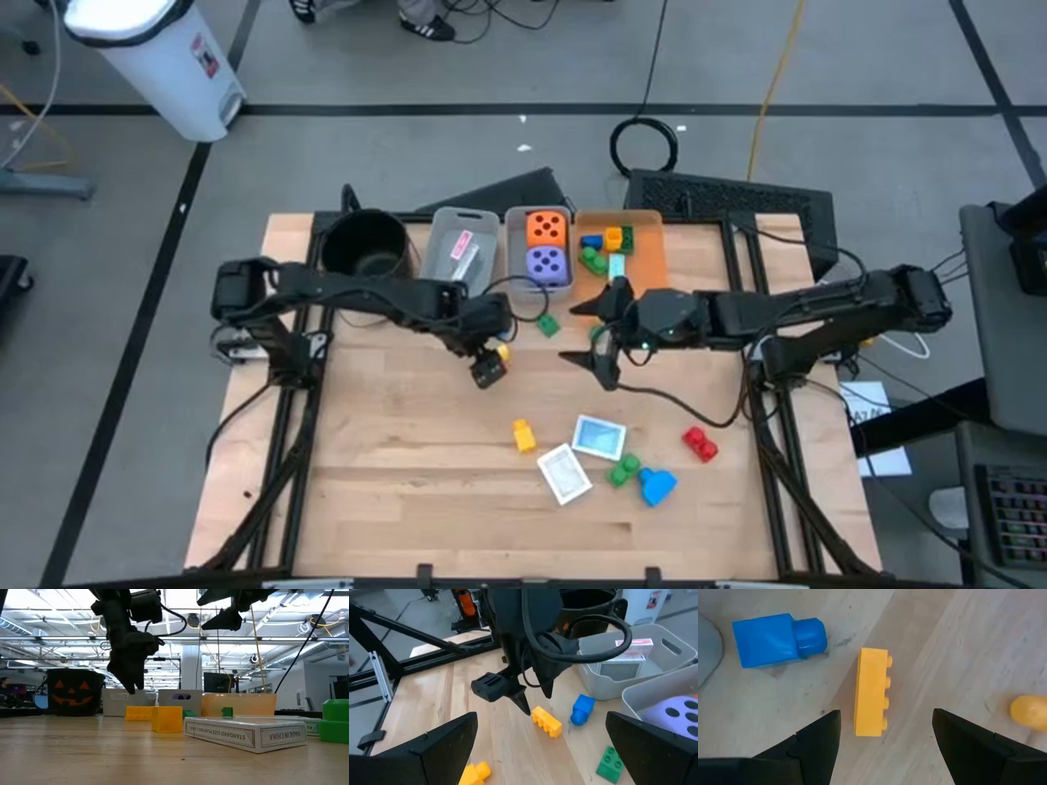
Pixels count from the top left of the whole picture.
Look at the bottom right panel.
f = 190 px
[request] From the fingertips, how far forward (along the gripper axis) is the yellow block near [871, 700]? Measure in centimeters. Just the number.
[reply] 3.1
